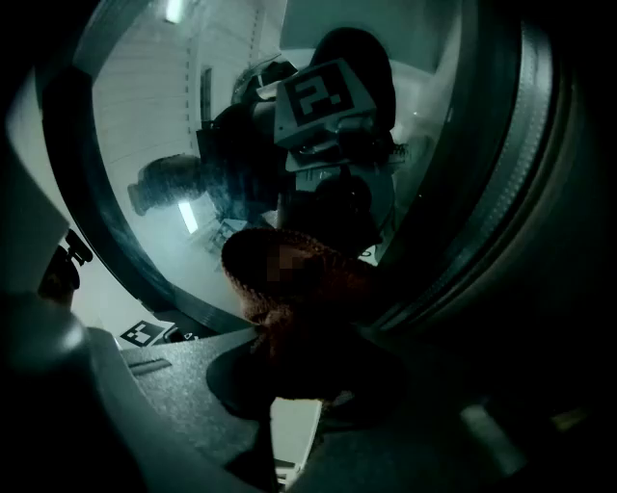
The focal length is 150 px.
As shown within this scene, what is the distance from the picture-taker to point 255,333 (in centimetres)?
7.7

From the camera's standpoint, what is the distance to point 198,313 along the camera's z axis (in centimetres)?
52.5

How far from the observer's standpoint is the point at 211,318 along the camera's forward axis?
1.755 feet

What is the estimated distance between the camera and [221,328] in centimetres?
51.3

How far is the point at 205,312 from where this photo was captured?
54.3 centimetres

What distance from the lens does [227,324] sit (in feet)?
1.771
